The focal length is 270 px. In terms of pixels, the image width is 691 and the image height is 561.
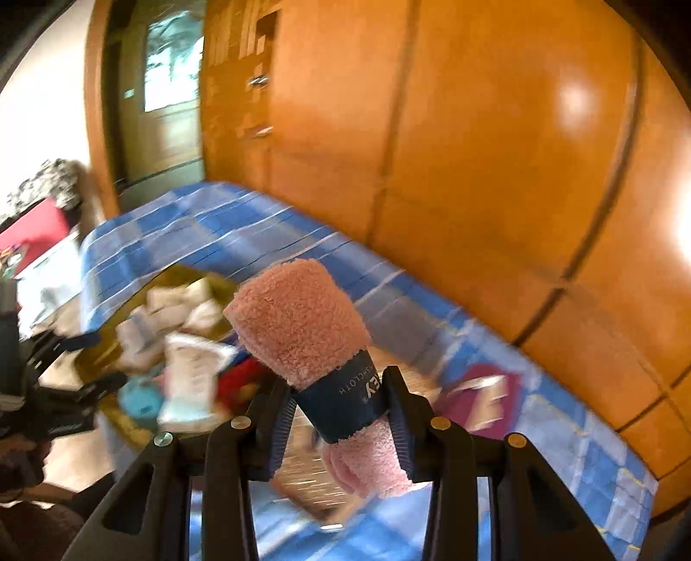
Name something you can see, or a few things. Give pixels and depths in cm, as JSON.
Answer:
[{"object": "blue-checked bed", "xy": [258, 225], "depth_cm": 60.5}]

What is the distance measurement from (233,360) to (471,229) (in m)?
0.42

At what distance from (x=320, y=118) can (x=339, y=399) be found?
58.8cm

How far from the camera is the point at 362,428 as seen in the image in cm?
10.0

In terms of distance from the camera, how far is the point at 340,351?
104 mm

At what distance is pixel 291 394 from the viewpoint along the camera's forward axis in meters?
0.10

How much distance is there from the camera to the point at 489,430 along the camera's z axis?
6.81 inches

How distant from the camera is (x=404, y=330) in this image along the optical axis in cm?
42.0

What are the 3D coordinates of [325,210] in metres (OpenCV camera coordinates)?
(-0.033, -0.222, 0.620)

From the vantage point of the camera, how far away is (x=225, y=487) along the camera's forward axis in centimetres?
4.9

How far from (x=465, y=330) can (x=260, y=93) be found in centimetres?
138.9

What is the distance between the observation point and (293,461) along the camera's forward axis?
0.18m

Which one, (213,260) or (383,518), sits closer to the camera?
(383,518)

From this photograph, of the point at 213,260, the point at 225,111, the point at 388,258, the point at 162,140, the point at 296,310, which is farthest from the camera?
the point at 162,140

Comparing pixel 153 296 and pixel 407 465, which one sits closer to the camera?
pixel 407 465

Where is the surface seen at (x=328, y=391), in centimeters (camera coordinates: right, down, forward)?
(-0.5, 3.5, 10.0)

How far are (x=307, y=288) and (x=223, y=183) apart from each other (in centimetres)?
89.2

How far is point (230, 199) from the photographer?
0.70 m
